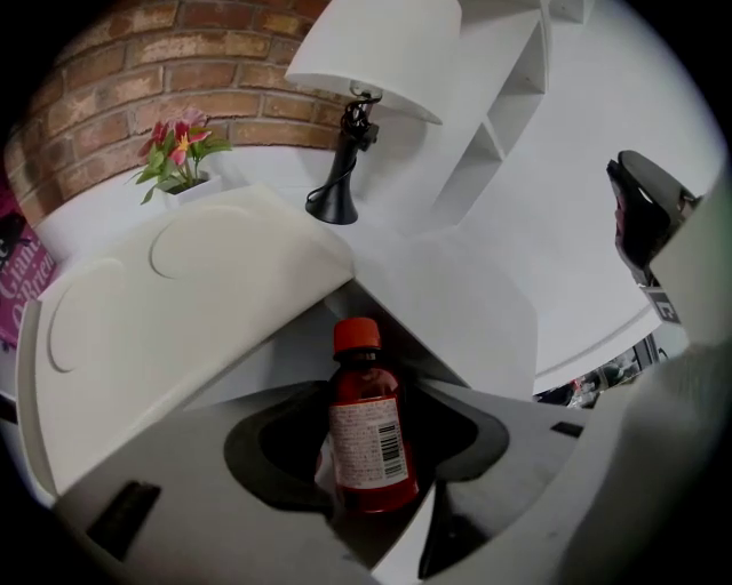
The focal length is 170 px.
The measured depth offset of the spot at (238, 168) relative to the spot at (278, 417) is one hundred fifty-seven millimetres.
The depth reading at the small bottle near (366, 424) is seventy millimetres.
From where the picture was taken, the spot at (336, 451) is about sixty-eight millimetres away.
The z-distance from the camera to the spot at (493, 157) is three hundred twelve millimetres.
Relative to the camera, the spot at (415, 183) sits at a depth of two hundred sixty-one millimetres.
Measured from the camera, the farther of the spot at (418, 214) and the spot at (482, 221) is the spot at (482, 221).
